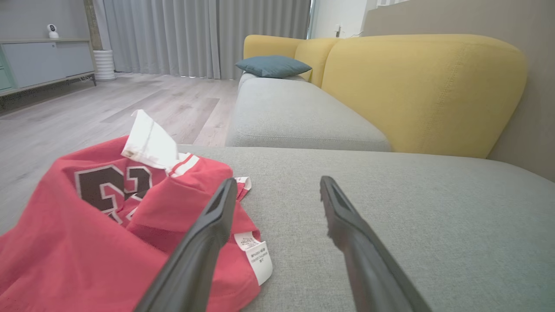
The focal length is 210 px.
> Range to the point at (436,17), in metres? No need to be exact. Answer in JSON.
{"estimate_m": 0.97}
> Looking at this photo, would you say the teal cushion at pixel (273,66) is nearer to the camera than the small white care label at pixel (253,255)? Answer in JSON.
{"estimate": false}
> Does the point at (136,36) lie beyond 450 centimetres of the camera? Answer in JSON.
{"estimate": false}
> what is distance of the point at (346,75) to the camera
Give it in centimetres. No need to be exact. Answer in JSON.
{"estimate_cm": 120}
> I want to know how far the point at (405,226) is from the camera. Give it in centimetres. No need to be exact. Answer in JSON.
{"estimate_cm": 28}
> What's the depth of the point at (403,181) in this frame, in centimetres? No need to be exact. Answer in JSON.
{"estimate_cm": 38}
